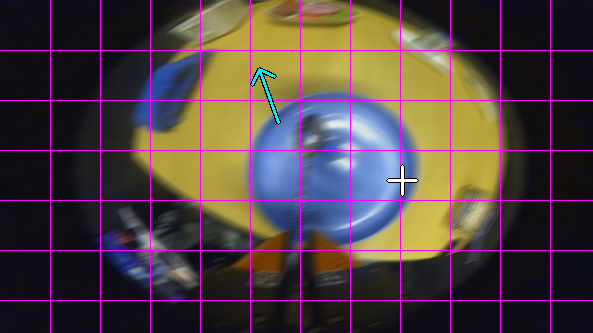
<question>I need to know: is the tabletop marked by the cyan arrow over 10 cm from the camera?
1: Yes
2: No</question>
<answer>1: Yes</answer>
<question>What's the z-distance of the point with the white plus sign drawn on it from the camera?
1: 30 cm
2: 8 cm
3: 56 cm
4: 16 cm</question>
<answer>4: 16 cm</answer>
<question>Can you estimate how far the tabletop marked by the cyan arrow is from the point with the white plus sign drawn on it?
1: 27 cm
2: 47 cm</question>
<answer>1: 27 cm</answer>
